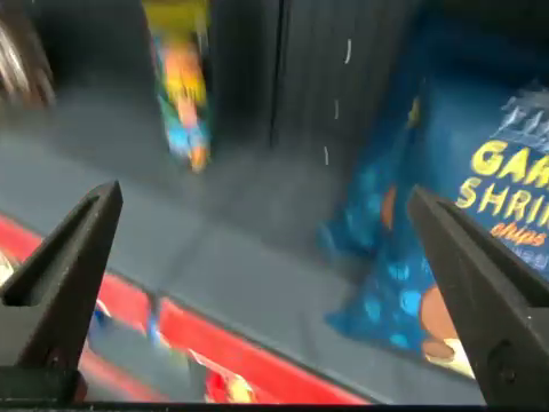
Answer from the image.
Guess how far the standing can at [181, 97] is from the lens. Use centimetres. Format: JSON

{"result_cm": 44.5}

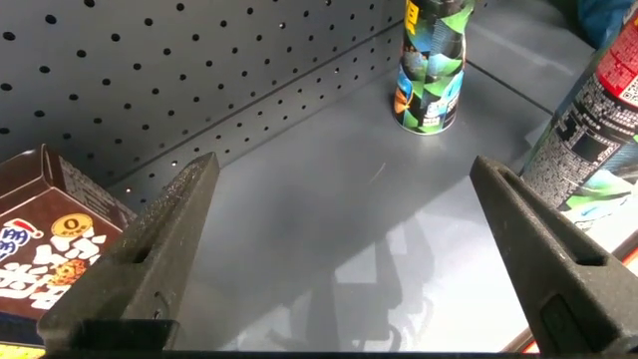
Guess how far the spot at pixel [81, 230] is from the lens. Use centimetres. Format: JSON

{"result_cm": 20.4}

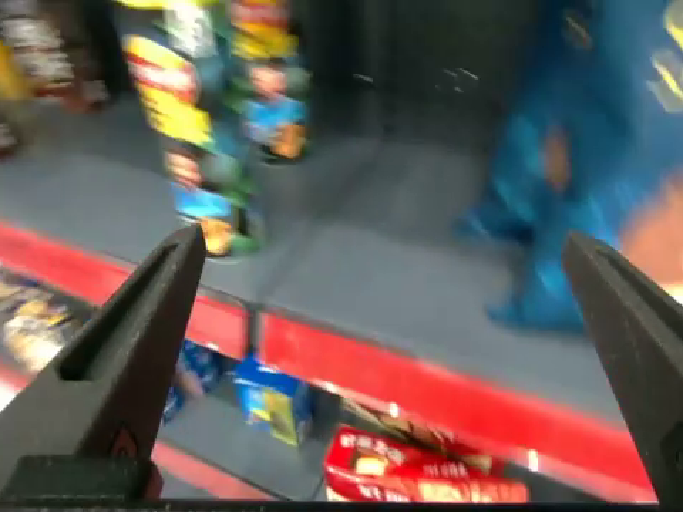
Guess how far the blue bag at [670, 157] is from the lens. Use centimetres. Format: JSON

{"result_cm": 26.4}

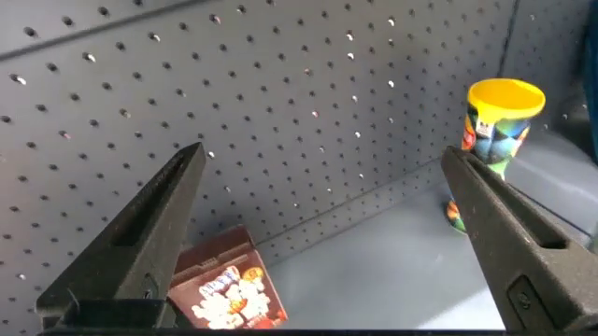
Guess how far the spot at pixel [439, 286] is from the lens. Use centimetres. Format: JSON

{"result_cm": 38.4}

